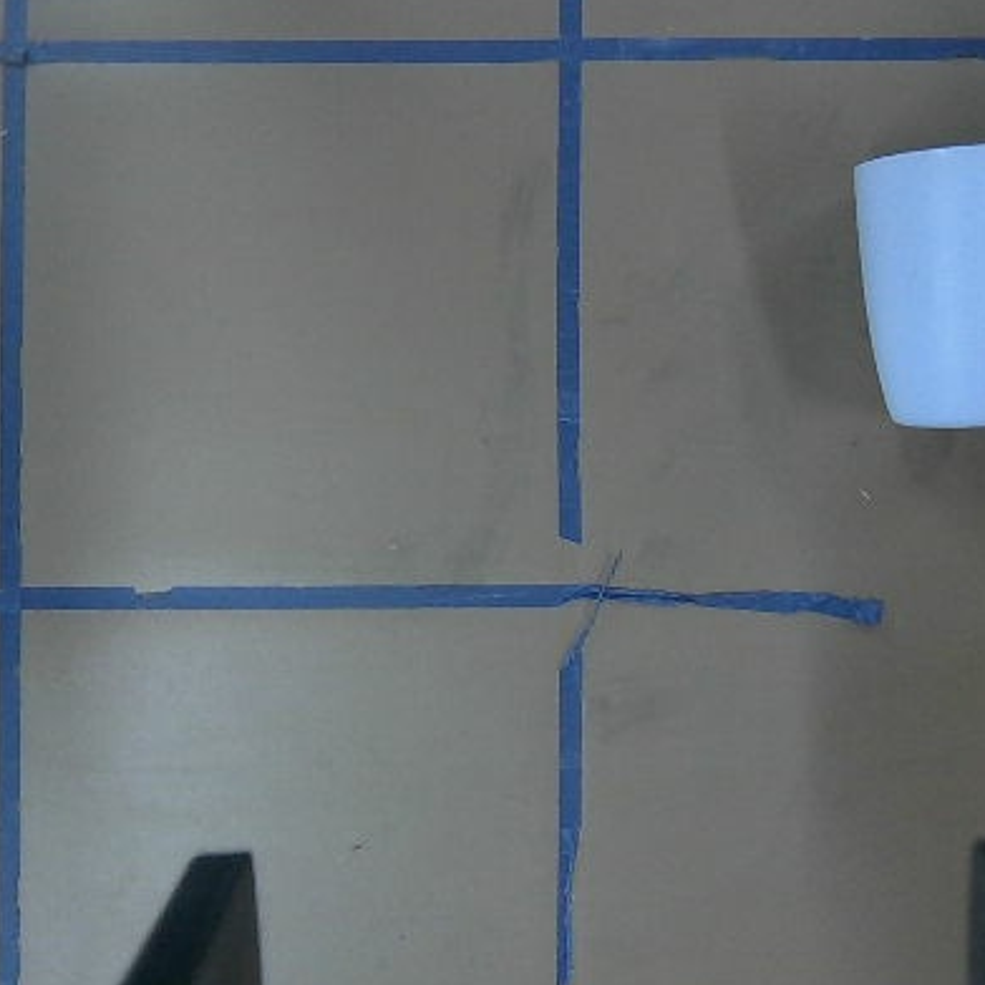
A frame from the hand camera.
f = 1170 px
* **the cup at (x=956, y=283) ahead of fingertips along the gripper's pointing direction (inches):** 12
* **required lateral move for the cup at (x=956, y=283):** right
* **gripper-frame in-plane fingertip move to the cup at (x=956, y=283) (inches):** right by 6, up by 4
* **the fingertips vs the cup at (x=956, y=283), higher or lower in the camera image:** lower
